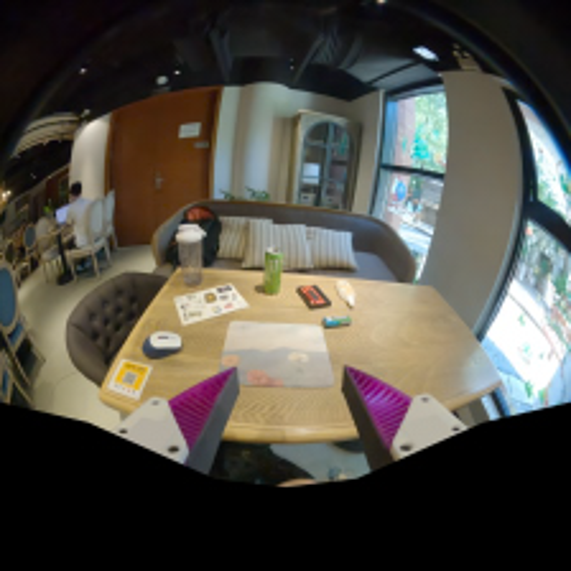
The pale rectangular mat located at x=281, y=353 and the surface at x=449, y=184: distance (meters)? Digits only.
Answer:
1.565
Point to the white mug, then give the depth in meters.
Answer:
No white mug in view.
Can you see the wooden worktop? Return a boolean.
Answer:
True
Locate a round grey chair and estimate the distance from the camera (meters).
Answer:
x=108, y=317, 0.733 m
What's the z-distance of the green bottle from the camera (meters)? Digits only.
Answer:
0.713
